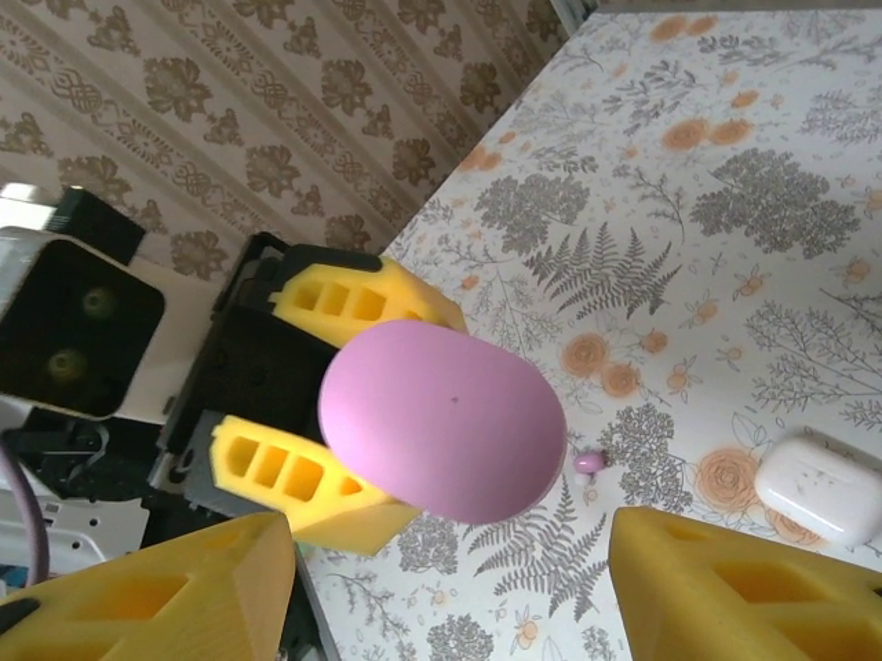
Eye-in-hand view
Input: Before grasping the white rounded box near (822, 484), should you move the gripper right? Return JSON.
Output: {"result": true}
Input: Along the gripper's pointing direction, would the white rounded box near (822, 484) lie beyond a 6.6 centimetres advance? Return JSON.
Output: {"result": true}
